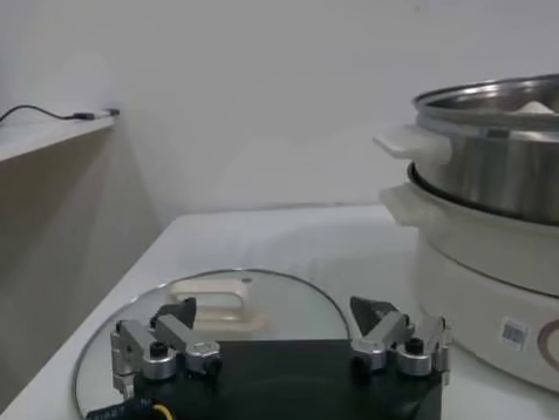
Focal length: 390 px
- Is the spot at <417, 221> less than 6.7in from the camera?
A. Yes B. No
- B
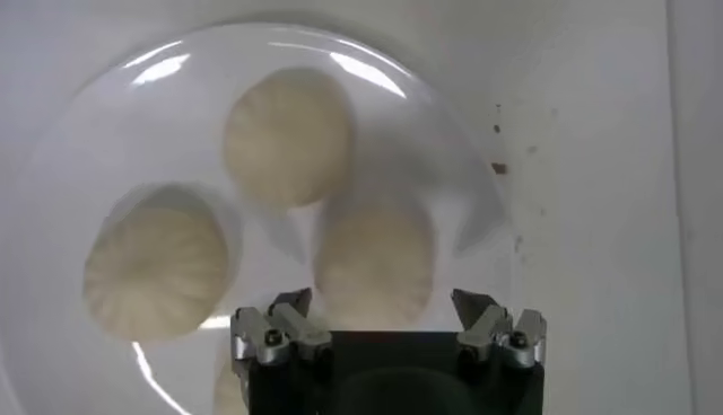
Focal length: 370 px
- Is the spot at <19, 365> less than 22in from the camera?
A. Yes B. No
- A
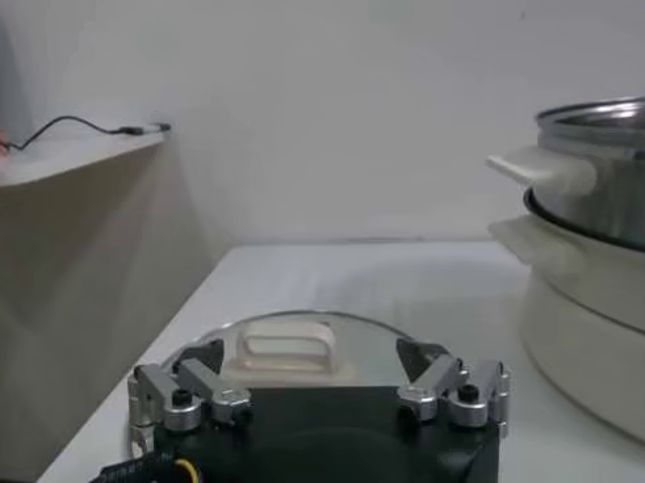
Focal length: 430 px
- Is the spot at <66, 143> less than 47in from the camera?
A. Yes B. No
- A
